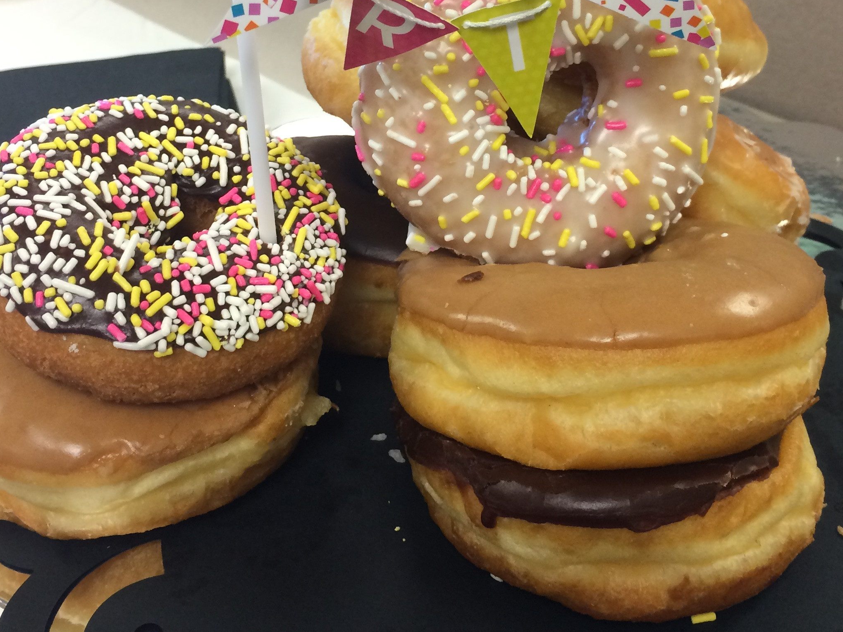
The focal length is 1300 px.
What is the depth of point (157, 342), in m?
0.291
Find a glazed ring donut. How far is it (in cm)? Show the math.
Location: (614, 351)
Edge pixels: (389, 367), (826, 333)
Apparent size = √((826 - 389)² + (367 - 333)²) = 438 px
Actual size ≈ 9.5 cm
Distance from the camera = focal length × actual size / apparent size = 1300 × 9.5 / 438 = 28.2 cm
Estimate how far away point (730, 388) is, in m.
0.277
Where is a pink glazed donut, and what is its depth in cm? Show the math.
Location: (583, 141)
Edge pixels: (356, 105), (714, 129)
Apparent size = √((714 - 356)² + (129 - 105)²) = 359 px
Actual size ≈ 8.6 cm
Distance from the camera = focal length × actual size / apparent size = 1300 × 8.6 / 359 = 31.1 cm
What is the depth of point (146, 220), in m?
0.317
